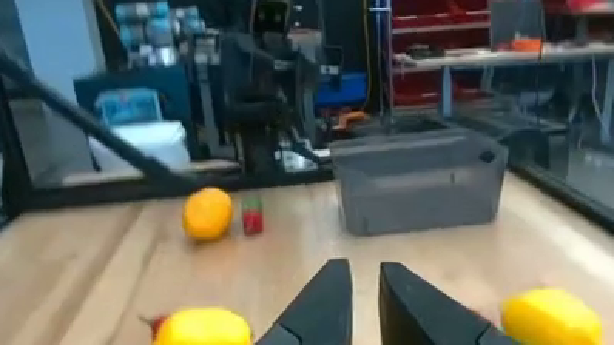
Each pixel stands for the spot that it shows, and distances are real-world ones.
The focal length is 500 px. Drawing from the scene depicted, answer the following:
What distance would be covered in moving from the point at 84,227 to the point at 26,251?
7.8 centimetres

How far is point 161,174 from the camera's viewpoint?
2.477ft

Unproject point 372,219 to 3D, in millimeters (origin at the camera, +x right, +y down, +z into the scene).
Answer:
(74, 53, 561)

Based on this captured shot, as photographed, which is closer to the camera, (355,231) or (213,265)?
(213,265)

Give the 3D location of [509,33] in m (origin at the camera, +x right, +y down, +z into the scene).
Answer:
(1.340, -0.920, 3.300)

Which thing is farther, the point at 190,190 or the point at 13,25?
the point at 13,25

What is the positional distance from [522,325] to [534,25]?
3.424 m

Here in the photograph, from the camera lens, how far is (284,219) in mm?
629

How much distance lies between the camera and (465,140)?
0.577 metres

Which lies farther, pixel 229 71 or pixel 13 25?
pixel 13 25

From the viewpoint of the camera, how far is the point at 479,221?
565 mm

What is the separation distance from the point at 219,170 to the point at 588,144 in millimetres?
3437

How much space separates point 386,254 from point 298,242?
4.08 inches

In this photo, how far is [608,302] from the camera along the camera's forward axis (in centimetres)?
39.8

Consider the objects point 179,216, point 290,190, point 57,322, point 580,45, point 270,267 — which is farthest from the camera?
point 580,45

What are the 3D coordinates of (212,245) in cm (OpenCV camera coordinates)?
(-10.9, 8.5, 57.6)

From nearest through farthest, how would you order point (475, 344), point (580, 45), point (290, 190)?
point (475, 344) → point (290, 190) → point (580, 45)

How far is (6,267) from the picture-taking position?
0.565 meters

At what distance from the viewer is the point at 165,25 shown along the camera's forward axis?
9.248 ft

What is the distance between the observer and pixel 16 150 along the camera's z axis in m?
0.723

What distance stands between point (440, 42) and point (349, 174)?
3.293m

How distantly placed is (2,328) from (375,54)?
3214 mm

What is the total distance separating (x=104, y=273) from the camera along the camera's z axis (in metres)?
0.532
